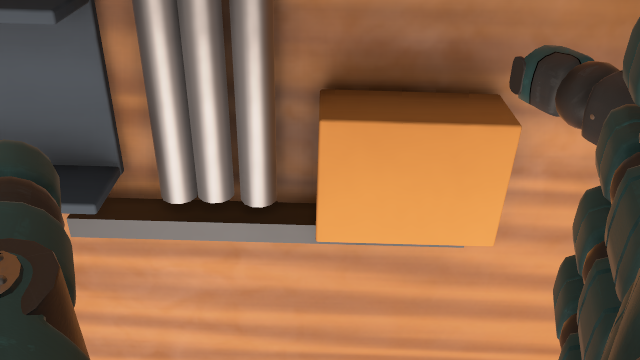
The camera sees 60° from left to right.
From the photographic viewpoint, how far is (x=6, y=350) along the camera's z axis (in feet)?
0.312

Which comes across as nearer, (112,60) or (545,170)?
(112,60)

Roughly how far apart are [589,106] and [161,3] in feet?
0.758

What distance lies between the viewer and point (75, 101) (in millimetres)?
366

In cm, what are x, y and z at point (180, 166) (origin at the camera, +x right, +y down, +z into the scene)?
(-9.3, -0.9, 37.2)

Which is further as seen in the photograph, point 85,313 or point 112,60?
point 85,313

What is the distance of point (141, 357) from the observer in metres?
0.502

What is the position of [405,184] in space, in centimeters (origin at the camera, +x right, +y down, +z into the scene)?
(5.3, 0.3, 34.8)

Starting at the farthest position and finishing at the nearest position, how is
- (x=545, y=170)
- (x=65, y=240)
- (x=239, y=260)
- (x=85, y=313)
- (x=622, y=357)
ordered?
(x=85, y=313) > (x=239, y=260) > (x=545, y=170) > (x=65, y=240) > (x=622, y=357)

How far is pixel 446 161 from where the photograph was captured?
339mm

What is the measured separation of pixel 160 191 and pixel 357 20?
189mm

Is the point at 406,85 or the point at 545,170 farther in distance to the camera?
the point at 545,170

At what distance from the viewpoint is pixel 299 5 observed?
34.1 cm

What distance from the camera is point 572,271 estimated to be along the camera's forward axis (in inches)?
7.38

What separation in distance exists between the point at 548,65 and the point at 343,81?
0.504 feet

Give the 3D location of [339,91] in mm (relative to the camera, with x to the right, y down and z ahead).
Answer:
(13, -58, 364)

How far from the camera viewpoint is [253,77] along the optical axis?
0.338 m

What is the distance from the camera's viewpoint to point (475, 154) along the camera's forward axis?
1.104 ft

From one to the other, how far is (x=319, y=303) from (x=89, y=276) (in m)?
0.190

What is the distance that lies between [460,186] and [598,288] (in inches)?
8.27

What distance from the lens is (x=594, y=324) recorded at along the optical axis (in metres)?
0.136

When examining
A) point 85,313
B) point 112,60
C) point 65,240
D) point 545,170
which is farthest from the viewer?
point 85,313

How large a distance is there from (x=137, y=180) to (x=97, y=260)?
8.7 centimetres
